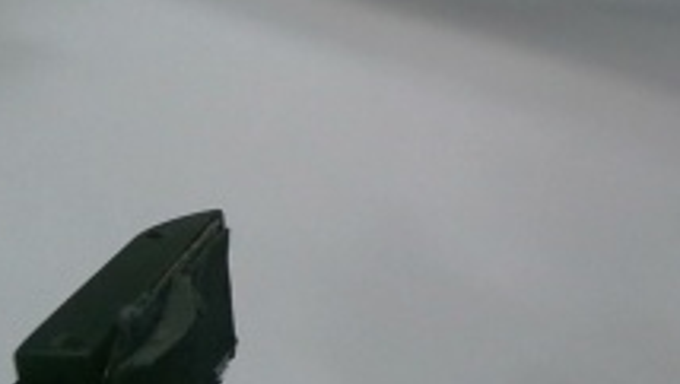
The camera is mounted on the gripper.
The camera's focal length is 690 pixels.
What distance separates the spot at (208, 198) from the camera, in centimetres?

22.4 centimetres.

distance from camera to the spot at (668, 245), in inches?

6.3 inches.

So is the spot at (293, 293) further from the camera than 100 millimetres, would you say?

Yes.

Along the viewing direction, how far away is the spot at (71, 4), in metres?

0.322 metres.

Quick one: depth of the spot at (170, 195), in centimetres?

23.0 centimetres.

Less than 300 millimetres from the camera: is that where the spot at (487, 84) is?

Yes.

